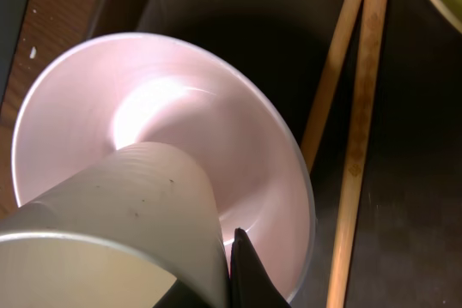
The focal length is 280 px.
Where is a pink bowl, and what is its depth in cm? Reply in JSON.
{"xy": [136, 88], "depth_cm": 12.5}
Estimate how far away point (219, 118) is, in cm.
12.7
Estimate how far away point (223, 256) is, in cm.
7.7
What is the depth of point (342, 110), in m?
0.12
